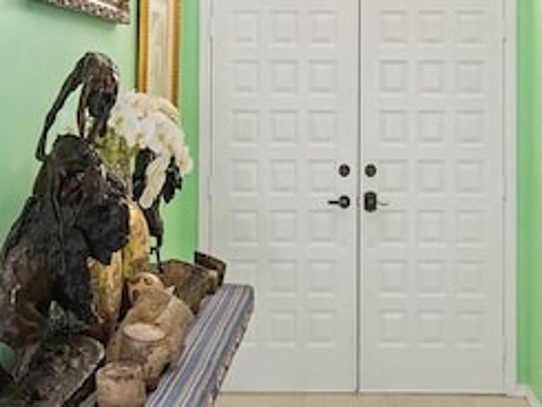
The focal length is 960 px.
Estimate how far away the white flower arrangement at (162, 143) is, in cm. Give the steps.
Endpoints: (123, 90), (164, 201)
Actual span: about 32.6 cm
Span in pixels = sqrt((164 - 123)^2 + (201 - 90)^2) = 118 px
Depth = focal length * actual span / span in pixels = 960 * 32.6 / 118 = 265.2 cm
